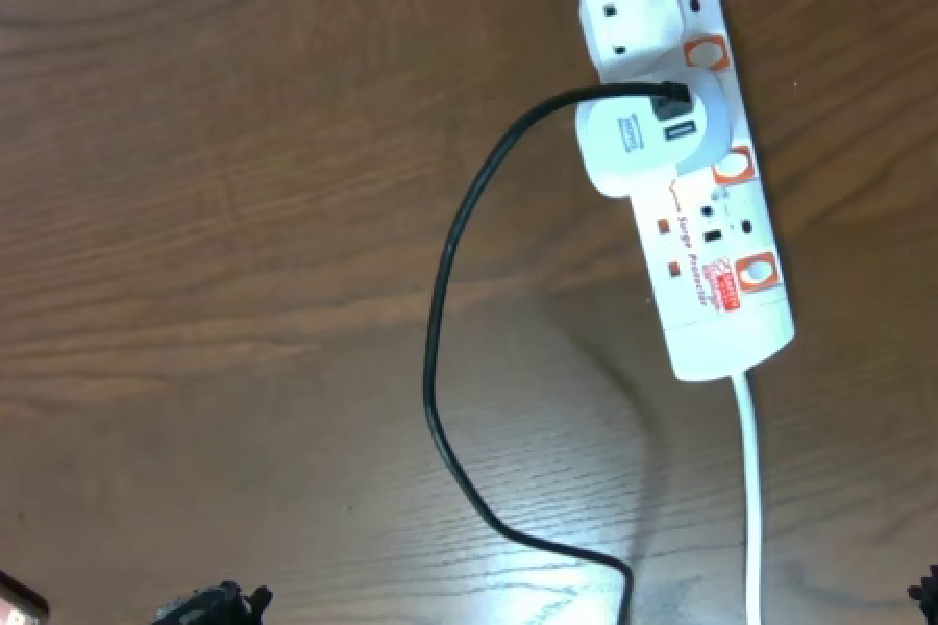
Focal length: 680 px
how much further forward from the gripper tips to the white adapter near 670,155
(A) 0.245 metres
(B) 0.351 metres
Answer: (A)
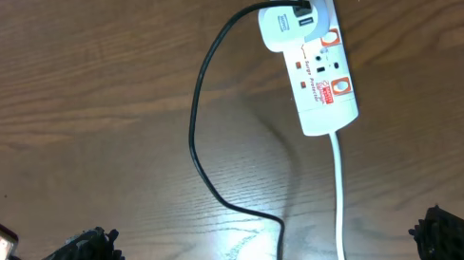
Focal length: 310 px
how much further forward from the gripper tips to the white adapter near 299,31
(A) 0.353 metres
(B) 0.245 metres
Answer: (B)
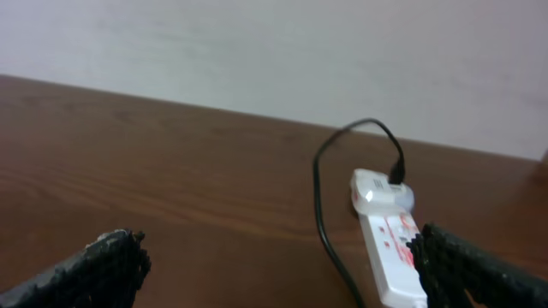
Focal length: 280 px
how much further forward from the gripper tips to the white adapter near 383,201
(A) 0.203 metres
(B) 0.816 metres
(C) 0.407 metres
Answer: (A)
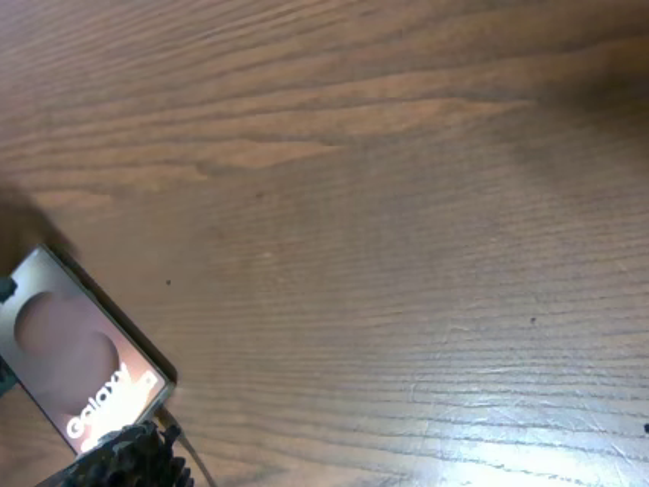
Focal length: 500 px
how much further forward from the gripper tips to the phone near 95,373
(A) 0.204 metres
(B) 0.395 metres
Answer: (A)
